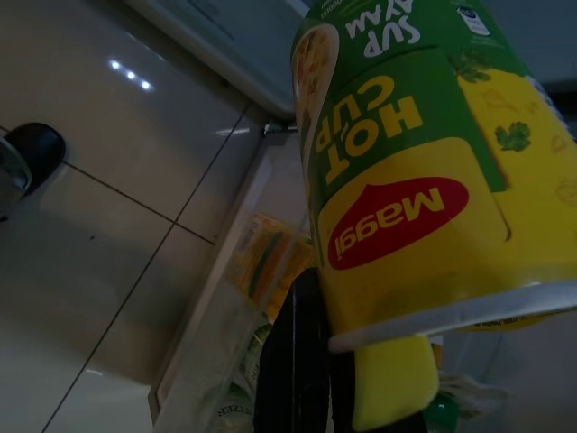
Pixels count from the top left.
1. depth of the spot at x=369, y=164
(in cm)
7.4 centimetres
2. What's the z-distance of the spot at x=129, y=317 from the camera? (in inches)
23.8 inches
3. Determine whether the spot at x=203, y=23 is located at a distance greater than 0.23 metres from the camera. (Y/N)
Y
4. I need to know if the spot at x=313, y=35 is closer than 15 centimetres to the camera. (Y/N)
Y
